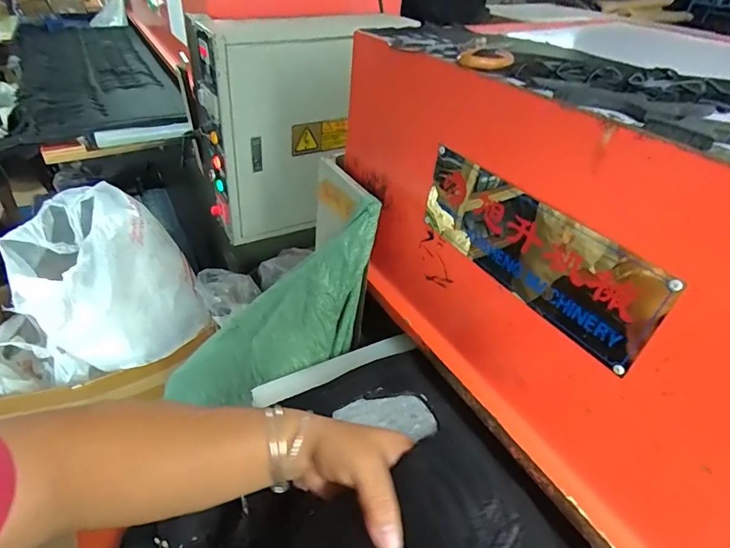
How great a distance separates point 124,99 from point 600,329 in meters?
1.46

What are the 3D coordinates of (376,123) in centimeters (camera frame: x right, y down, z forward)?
(1.4, -21.3, 63.6)

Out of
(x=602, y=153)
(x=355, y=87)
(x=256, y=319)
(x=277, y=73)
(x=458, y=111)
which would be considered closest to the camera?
(x=602, y=153)

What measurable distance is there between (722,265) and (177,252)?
50.06 inches

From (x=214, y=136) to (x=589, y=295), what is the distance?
2.772ft

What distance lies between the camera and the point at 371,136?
2.140 feet

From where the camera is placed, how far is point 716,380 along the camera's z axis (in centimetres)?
34.0

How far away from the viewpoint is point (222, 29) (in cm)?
85.3

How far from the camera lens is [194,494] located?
343 millimetres

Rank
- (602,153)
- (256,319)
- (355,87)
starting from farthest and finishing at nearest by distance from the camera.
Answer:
(256,319)
(355,87)
(602,153)

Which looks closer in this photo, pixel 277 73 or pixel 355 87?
pixel 355 87

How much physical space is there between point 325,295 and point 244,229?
55.6 cm

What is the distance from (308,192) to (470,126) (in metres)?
0.68

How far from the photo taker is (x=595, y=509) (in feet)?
1.47

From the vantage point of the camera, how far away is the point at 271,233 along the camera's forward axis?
3.838 ft

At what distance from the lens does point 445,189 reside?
537 millimetres

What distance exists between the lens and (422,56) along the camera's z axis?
1.681ft

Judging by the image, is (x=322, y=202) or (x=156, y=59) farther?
(x=156, y=59)

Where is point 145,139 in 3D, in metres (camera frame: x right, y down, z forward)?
(-0.638, -0.388, 1.231)

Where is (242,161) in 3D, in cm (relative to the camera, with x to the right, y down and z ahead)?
(-29.1, -26.5, 102.4)

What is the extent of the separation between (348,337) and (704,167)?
0.48m

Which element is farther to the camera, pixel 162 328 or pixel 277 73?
pixel 162 328

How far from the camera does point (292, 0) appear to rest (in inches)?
49.33
